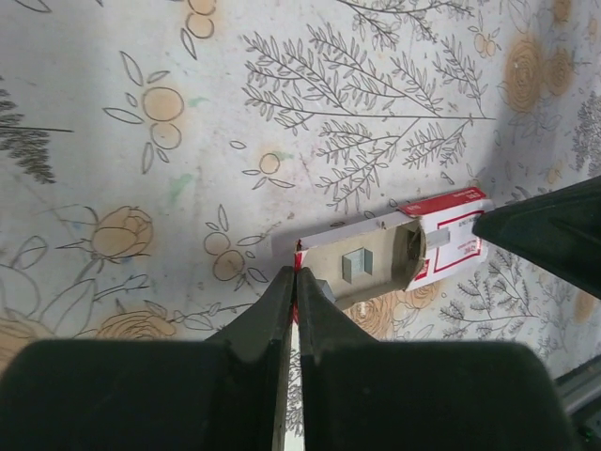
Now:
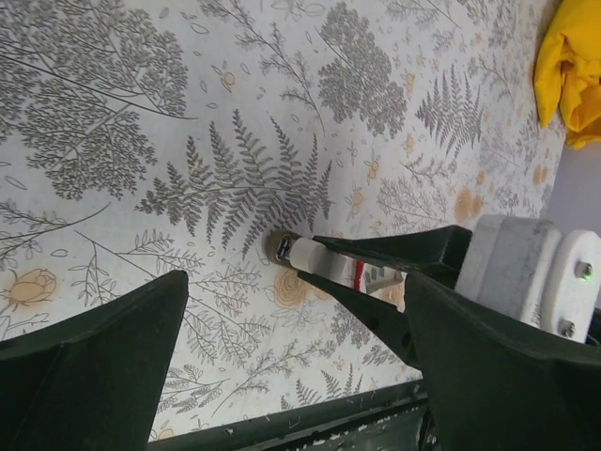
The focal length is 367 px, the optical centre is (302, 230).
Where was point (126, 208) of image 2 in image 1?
out of view
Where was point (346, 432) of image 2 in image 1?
out of view
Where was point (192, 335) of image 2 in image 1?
out of view
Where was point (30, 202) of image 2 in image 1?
out of view
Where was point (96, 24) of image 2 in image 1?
out of view
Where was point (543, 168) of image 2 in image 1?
out of view
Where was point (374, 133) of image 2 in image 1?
out of view
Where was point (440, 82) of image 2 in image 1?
out of view
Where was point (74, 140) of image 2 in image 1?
out of view
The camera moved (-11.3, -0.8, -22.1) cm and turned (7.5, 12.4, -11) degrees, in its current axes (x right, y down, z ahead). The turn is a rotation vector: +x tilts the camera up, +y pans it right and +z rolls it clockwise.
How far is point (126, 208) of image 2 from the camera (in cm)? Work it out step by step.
Same point in image 1: out of view, so can't triangulate
Depth by eye ~ 20.3 cm
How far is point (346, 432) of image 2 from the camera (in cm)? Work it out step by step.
Same point in image 1: out of view, so can't triangulate
Depth by eye ~ 38.5 cm
